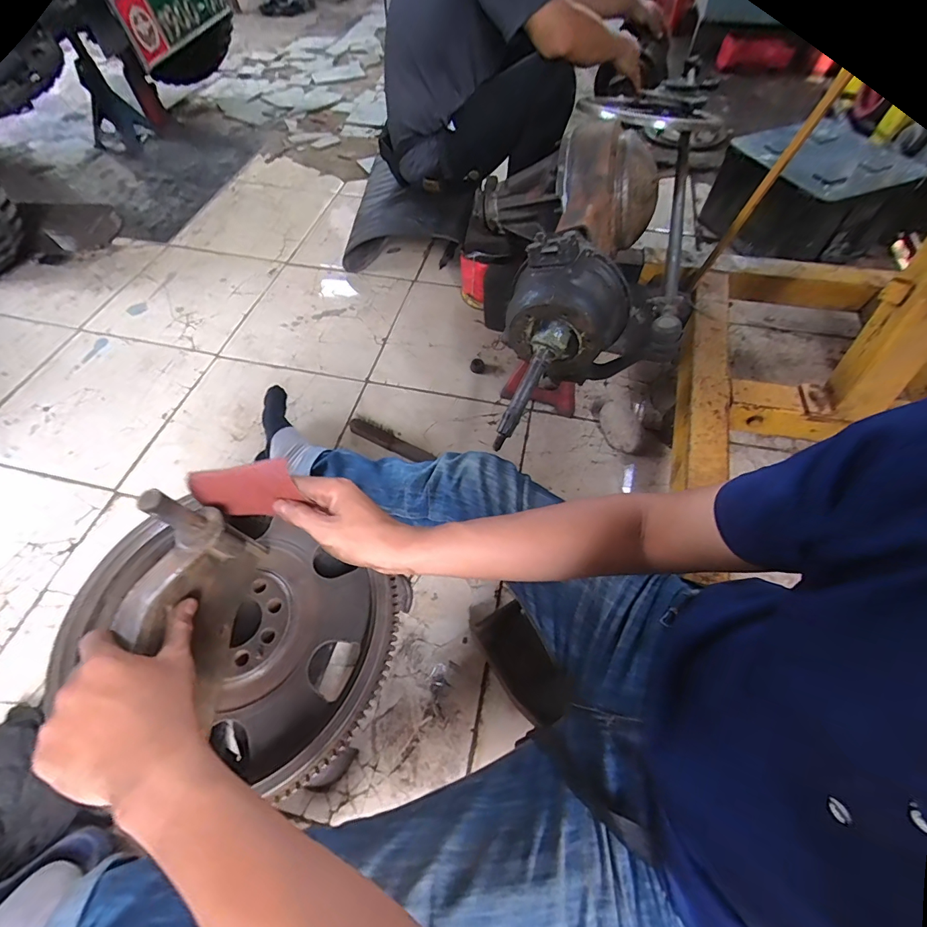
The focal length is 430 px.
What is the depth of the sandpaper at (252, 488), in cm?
38.5
